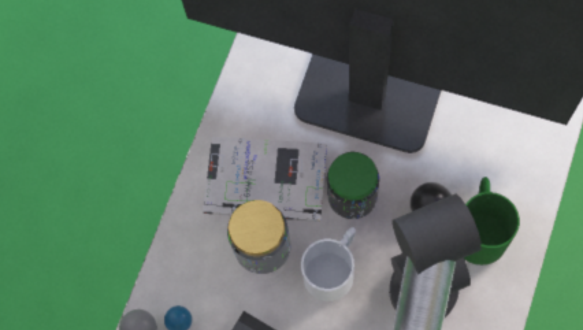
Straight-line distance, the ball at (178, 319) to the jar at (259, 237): 0.6 feet.
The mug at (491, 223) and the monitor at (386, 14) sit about 1.3 feet from each other.
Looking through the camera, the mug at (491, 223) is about 5.0 feet away.
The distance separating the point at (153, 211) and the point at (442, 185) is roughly 3.0 feet.
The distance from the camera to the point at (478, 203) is 4.9 feet.
